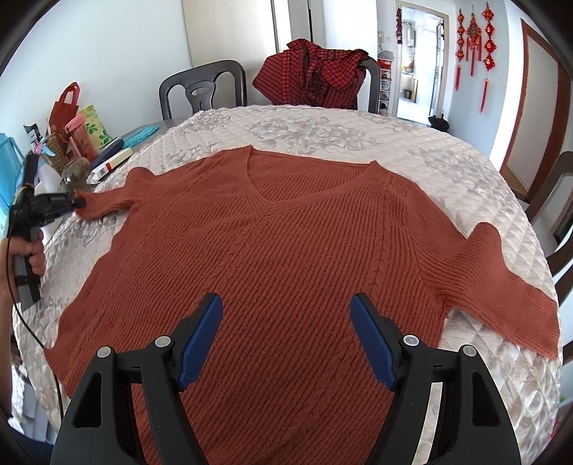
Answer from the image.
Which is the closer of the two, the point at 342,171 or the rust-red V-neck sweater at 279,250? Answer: rust-red V-neck sweater at 279,250
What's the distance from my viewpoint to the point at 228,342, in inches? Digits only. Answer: 5.0
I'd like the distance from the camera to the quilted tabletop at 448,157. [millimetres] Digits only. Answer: 295
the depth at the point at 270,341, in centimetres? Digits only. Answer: 12.6
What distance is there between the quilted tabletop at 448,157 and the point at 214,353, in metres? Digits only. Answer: 0.437
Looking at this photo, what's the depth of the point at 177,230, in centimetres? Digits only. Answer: 20.1
